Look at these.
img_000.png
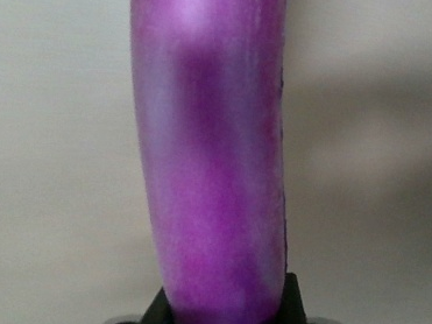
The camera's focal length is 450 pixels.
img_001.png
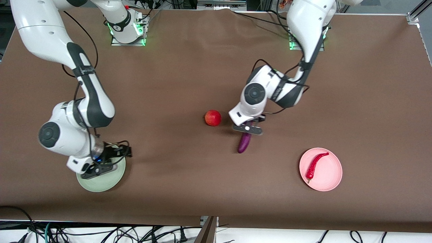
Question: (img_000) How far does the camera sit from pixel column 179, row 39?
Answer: 3.4 in

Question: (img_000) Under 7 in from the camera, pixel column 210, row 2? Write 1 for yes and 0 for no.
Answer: 1

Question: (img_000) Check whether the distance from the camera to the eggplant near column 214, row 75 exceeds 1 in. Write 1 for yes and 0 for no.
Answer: 1

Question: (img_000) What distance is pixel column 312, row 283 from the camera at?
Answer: 8.8 in

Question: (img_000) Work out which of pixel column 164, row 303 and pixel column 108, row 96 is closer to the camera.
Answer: pixel column 164, row 303

